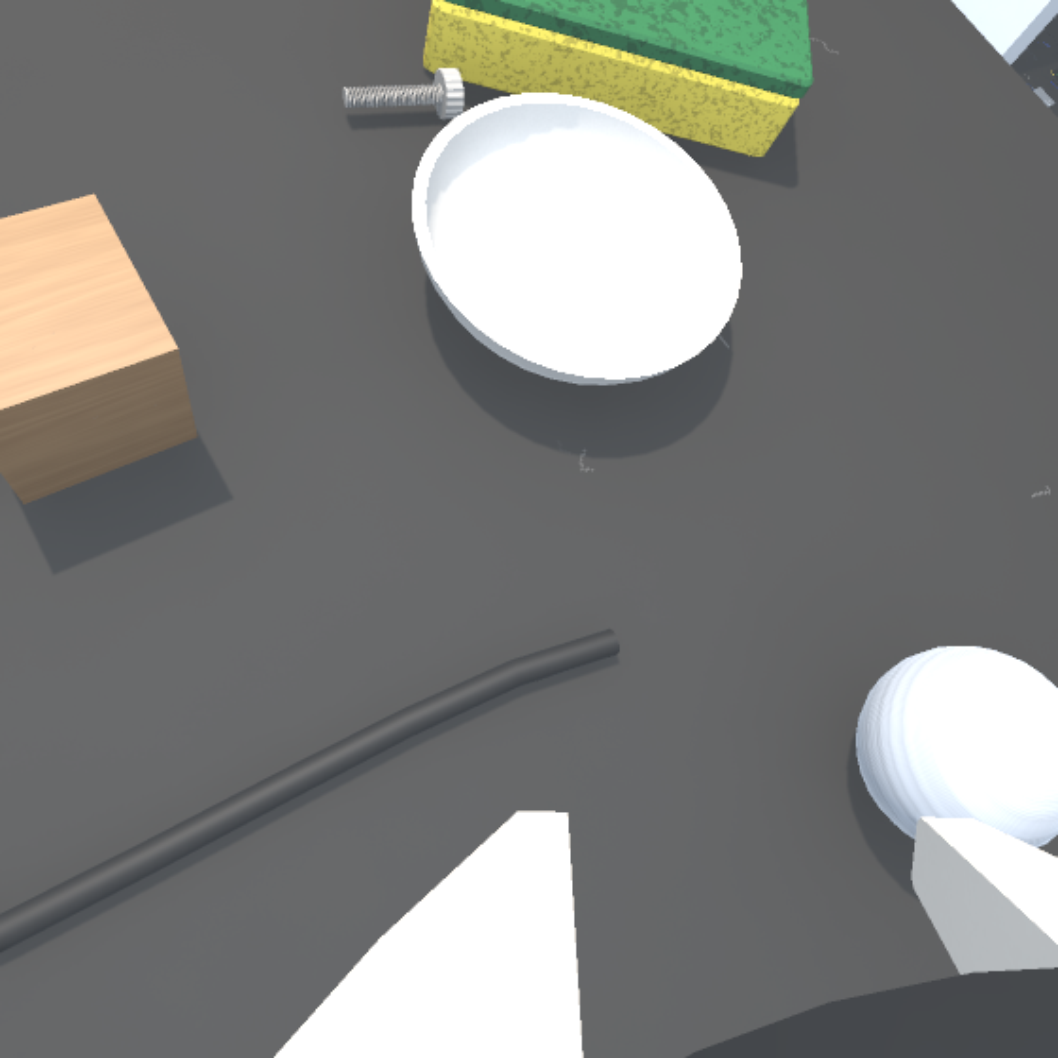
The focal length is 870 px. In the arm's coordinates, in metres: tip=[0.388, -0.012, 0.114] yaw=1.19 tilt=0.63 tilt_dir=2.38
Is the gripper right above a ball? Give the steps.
Ball: pixel (964, 743)
Where the gripper would land if lowered straight down: (558, 853)
Offset right in the picture ≈ 0.068 m
Offset up in the picture ≈ 0.020 m
Picture right, in the arm's axes = (cos(yaw), sin(yaw)) = (cos(1.19), sin(1.19)) = (0.372, 0.928)
Picture up, in the arm's axes = (-sin(yaw), cos(yaw)) = (-0.928, 0.372)
Move = offset right × picture right + offset up × picture up = 0.068 × (0.372, 0.928) + 0.020 × (-0.928, 0.372) = (0.007, 0.071) m
Goal = tip + move = (0.388, -0.012) + (0.007, 0.071) = (0.395, 0.059) m
Length of the move = √(0.007² + 0.071²) = 0.071 m
Lined up (within 0.02 m)? 0.071 ≥ 0.02, so no
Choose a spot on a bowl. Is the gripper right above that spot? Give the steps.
Bowl: pixel (575, 238)
Where the gripper would land if lowered straight down: (558, 853)
Offset right in the picture ≈ 0.003 m
Offset up in the picture ≈ 0.148 m
Picture right, in the arm's axes = (cos(yaw), sin(yaw)) = (cos(1.19), sin(1.19)) = (0.372, 0.928)
Picture up, in the arm's axes = (-sin(yaw), cos(yaw)) = (-0.928, 0.372)
Move = offset right × picture right + offset up × picture up = 0.003 × (0.372, 0.928) + 0.148 × (-0.928, 0.372) = (-0.136, 0.058) m
Goal = tip + move = (0.388, -0.012) + (-0.136, 0.058) = (0.252, 0.046) m
Length of the move = √((-0.136)² + 0.058²) = 0.148 m
Lined up (within 0.02 m)? 0.148 ≥ 0.02, so no
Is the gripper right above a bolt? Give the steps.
Bolt: pixel (414, 95)
Where the gripper would land if lowered straight down: (558, 853)
Offset right in the picture ≈ -0.041 m
Offset up in the picture ≈ 0.181 m
Picture right, in the arm's axes = (cos(yaw), sin(yaw)) = (cos(1.19), sin(1.19)) = (0.372, 0.928)
Picture up, in the arm's axes = (-sin(yaw), cos(yaw)) = (-0.928, 0.372)
Move = offset right × picture right + offset up × picture up = -0.041 × (0.372, 0.928) + 0.181 × (-0.928, 0.372) = (-0.183, 0.029) m
Goal = tip + move = (0.388, -0.012) + (-0.183, 0.029) = (0.205, 0.017) m
Length of the move = √((-0.183)² + 0.029²) = 0.185 m
Lined up (within 0.02 m)? 0.185 ≥ 0.02, so no
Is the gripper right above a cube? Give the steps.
Cube: pixel (80, 354)
Where the gripper would land if lowered straight down: (558, 853)
Offset right in the picture ≈ -0.095 m
Offset up in the picture ≈ 0.077 m
Picture right, in the arm's axes = (cos(yaw), sin(yaw)) = (cos(1.19), sin(1.19)) = (0.372, 0.928)
Picture up, in the arm's axes = (-sin(yaw), cos(yaw)) = (-0.928, 0.372)
Move = offset right × picture right + offset up × picture up = -0.095 × (0.372, 0.928) + 0.077 × (-0.928, 0.372) = (-0.107, -0.060) m
Goal = tip + move = (0.388, -0.012) + (-0.107, -0.060) = (0.281, -0.072) m
Length of the move = √((-0.107)² + (-0.060)²) = 0.123 m
Lined up (within 0.02 m)? 0.123 ≥ 0.02, so no
